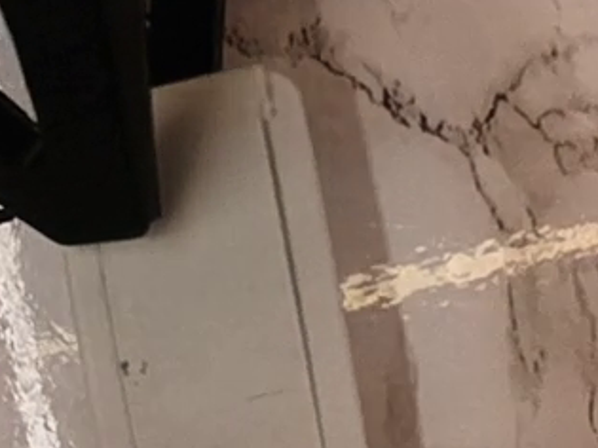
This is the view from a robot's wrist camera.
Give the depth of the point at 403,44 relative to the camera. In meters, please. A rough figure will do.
0.11 m.

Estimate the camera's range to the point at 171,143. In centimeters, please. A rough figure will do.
8 cm.

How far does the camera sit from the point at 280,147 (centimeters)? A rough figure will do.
8 cm.

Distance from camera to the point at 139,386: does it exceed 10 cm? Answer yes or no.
No.

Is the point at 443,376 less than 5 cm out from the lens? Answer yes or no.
No.

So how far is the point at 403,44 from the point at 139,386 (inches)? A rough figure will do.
3 in.

